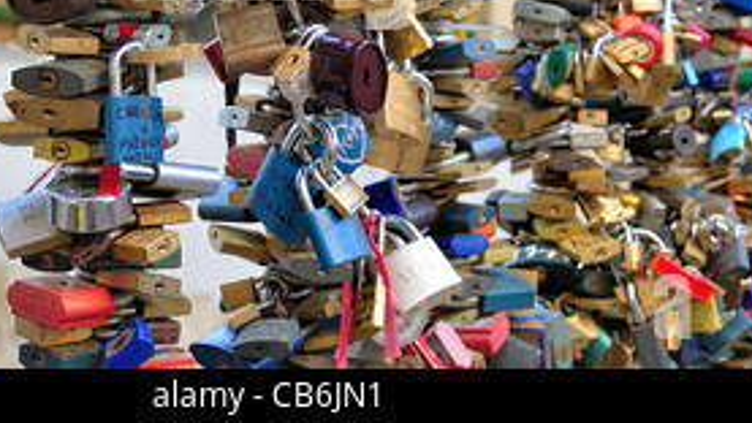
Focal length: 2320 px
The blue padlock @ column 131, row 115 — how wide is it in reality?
0.03 meters

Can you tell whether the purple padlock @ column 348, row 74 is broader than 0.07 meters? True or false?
false

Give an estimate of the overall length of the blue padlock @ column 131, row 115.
About 0.06 meters.

